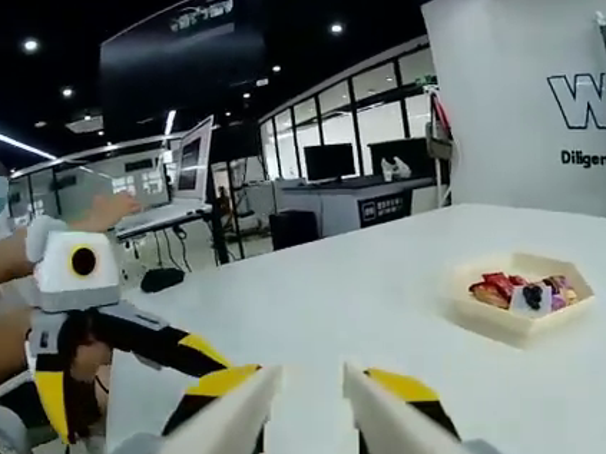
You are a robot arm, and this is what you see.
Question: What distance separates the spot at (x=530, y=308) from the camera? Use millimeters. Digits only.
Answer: 258

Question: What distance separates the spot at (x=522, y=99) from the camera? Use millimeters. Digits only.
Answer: 1847

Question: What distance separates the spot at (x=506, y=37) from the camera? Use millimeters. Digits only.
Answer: 1747

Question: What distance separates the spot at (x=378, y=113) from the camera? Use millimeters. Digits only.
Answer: 3942

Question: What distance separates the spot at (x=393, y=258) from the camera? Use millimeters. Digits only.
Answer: 578

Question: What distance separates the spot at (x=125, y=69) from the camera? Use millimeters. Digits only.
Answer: 747

